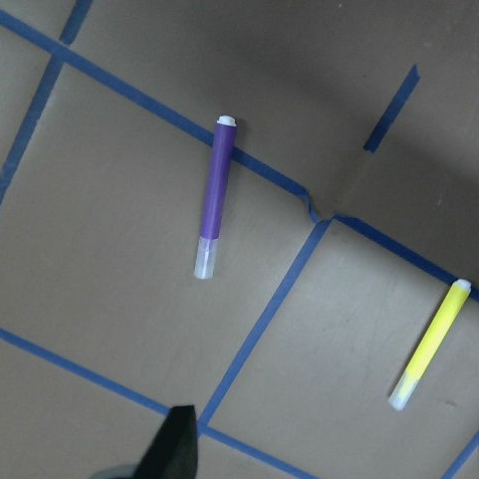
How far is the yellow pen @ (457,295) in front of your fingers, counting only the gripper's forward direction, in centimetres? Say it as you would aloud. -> twenty-three centimetres
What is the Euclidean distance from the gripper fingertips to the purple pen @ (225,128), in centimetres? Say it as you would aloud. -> twenty-five centimetres
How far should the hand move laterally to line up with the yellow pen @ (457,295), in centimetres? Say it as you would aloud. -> right twelve centimetres
